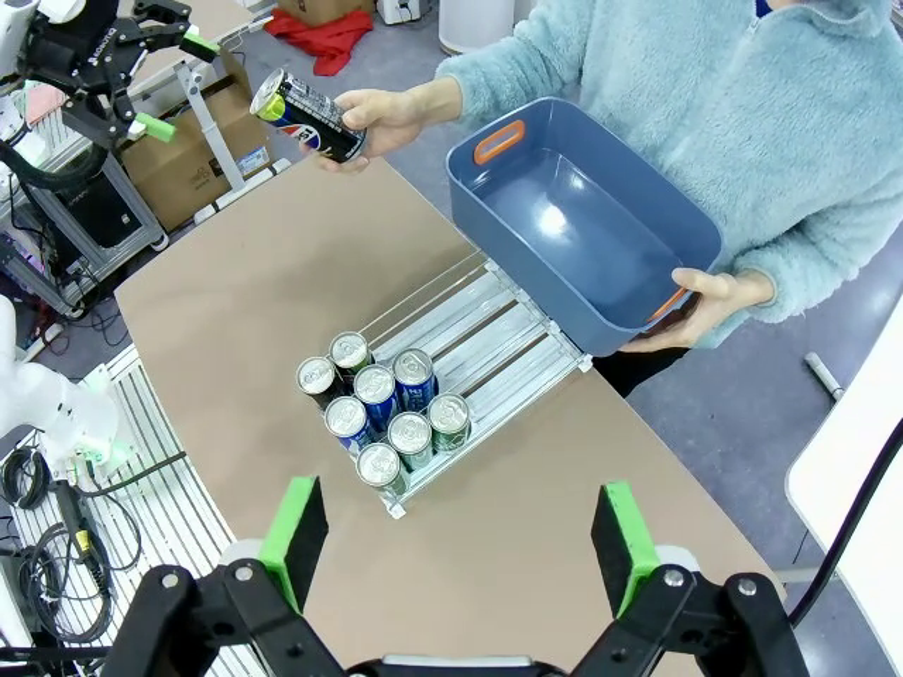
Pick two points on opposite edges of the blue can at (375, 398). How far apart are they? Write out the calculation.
Physical span ≈ 4.3 cm
Opposite edges: (364, 405), (395, 388)
Span in pixels = √((395 - 364)² + (405 - 388)²) = 35 px
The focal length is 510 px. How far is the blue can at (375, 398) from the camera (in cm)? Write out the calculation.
Depth = focal length × physical span / span in pixels = 510 × 4.3 / 35 = 62.7 cm
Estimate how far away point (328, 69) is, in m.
2.304
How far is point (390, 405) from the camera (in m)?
0.633
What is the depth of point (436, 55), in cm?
236.7
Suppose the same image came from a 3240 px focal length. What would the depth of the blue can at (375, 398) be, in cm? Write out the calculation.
Depth = focal length × physical span / span in pixels = 3240 × 4.3 / 35 = 398.1 cm
